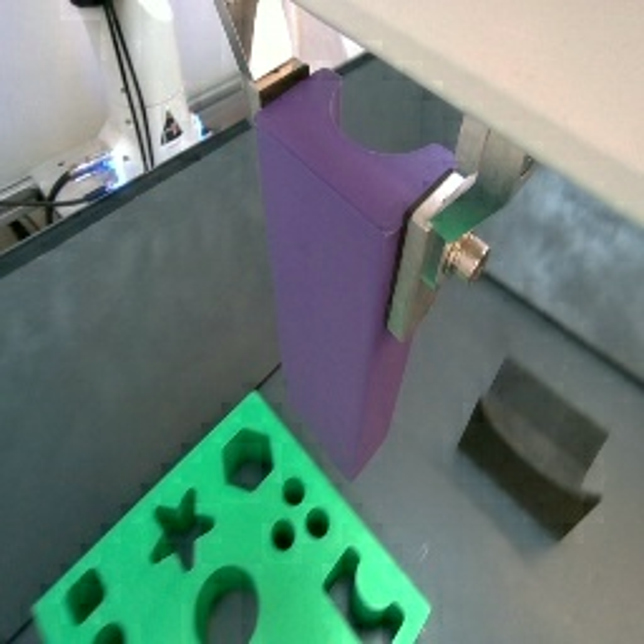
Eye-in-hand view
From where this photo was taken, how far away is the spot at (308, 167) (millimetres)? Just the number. 116
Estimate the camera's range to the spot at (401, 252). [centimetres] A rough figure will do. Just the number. 12
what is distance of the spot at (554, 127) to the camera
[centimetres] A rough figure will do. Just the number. 7
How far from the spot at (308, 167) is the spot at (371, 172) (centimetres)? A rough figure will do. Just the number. 2
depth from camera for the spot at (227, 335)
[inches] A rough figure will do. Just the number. 18
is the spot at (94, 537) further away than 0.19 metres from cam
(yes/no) yes
